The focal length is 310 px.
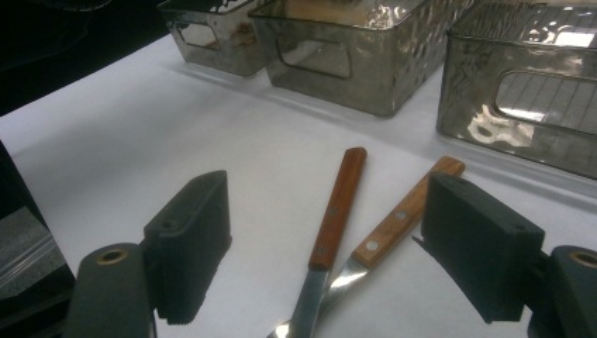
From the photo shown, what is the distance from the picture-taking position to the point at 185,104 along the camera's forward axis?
1.149 feet

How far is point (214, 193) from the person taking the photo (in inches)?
3.28

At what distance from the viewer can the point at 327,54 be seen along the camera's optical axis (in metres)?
0.282

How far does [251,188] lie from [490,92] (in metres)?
0.172

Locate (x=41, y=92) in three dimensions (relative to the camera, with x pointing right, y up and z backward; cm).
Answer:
(-43.8, 13.1, -51.8)

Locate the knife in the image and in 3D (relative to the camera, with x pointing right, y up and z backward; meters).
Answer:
[335, 211], at (0.023, -0.027, -0.190)

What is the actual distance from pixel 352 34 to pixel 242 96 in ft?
0.503

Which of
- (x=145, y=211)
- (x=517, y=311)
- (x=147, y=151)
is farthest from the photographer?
(x=147, y=151)

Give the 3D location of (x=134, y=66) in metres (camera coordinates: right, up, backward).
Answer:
(-0.251, 0.157, -0.467)

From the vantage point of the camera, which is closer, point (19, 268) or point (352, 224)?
point (352, 224)

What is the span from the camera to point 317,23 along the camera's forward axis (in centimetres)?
23.9

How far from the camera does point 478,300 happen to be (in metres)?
0.075

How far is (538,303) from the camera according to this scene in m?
0.063

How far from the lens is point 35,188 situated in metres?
0.296

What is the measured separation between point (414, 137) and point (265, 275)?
151 mm

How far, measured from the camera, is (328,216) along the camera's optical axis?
0.188 m

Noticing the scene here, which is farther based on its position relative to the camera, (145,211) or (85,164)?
(85,164)

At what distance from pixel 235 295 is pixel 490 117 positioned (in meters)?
0.191
